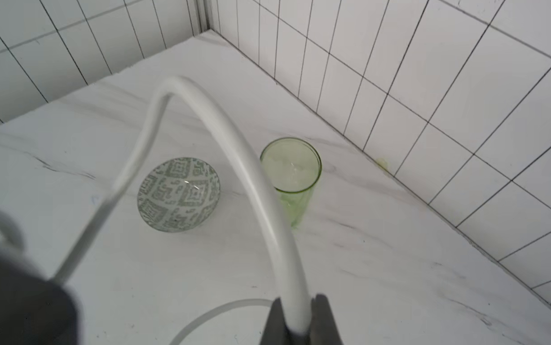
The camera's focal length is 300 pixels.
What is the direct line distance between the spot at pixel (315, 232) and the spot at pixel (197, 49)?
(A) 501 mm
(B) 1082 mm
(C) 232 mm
A
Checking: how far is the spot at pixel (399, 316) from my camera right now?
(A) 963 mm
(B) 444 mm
B
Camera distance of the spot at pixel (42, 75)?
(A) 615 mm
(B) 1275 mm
A
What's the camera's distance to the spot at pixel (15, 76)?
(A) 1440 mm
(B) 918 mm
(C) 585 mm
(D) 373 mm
C
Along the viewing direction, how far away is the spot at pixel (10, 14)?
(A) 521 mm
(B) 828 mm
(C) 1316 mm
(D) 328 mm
A
